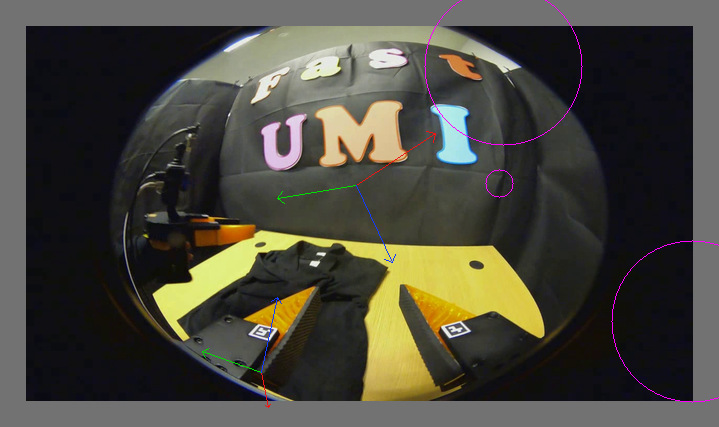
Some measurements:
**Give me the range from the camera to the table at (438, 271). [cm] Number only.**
46.2

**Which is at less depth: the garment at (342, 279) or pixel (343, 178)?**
garment at (342, 279)

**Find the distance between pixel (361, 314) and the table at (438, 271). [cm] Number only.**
28.0

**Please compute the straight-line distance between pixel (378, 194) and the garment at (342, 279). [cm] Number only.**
41.8

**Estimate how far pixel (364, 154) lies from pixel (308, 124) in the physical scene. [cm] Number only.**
33.0

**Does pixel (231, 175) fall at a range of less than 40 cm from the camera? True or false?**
False.

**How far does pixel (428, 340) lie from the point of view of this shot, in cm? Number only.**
6.6

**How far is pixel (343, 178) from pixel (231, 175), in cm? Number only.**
80.6

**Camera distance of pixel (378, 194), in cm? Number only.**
67.9

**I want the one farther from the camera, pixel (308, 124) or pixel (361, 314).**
pixel (308, 124)

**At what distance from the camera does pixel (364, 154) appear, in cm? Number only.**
63.2

